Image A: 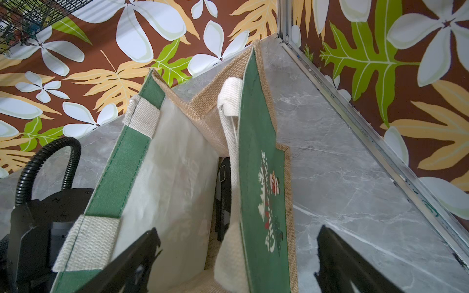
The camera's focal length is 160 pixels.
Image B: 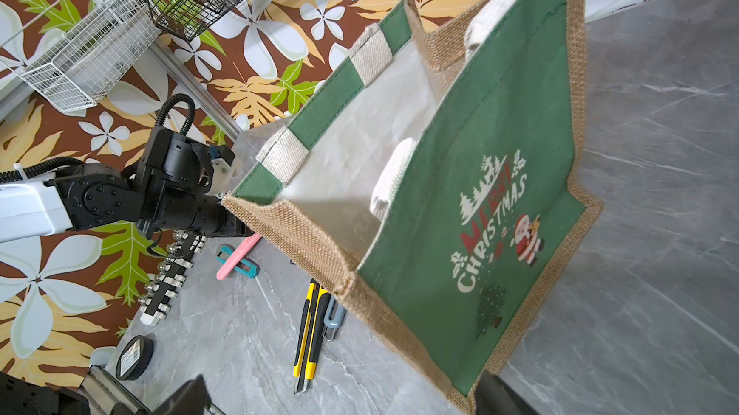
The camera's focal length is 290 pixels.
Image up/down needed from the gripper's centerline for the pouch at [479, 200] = Up
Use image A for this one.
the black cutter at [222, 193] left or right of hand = Left
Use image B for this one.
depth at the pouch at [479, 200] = 0.202 m
